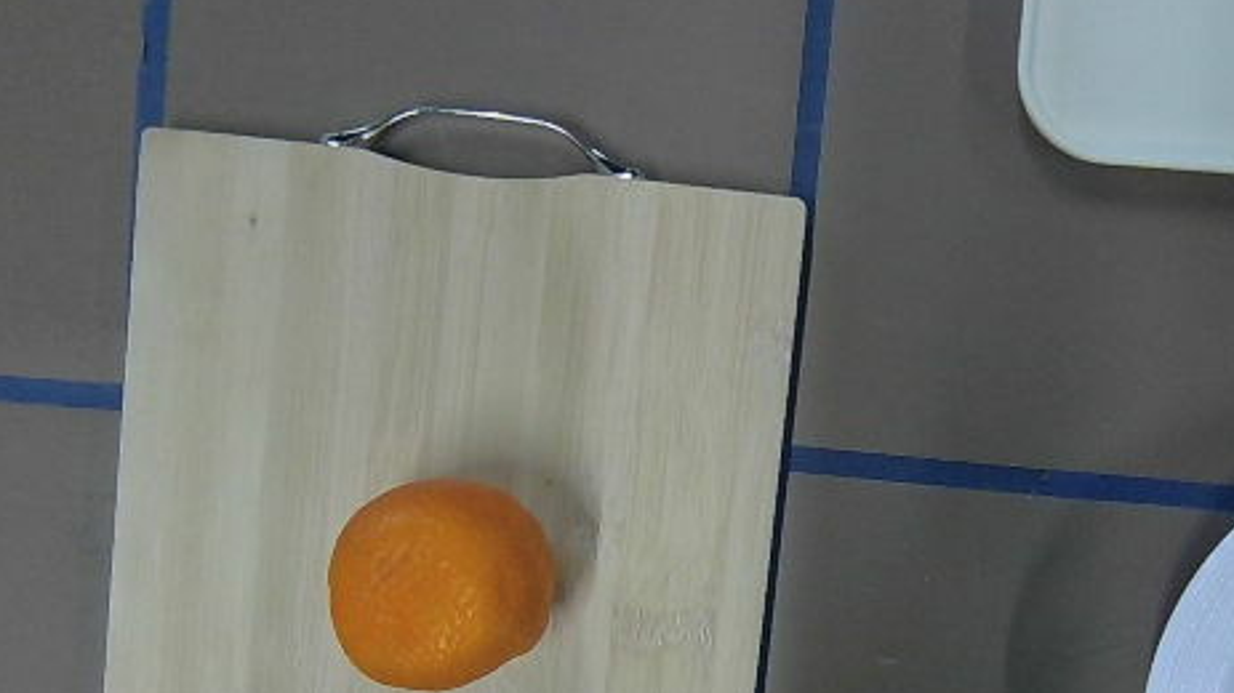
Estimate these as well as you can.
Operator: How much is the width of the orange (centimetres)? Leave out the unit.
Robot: 7.4
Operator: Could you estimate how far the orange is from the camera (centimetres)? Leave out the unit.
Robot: 40.7
